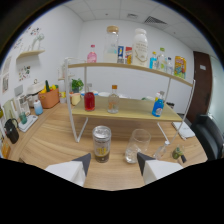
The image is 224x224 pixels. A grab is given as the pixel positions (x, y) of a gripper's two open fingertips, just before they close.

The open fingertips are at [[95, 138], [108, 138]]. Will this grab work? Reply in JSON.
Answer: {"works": false, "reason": "too_narrow"}

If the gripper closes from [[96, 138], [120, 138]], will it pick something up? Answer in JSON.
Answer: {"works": false, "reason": "finger_hits_object"}

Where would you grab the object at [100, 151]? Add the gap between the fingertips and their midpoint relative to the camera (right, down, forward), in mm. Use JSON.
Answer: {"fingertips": [[89, 138], [113, 138]], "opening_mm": 74, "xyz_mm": [-31, 80, 257]}

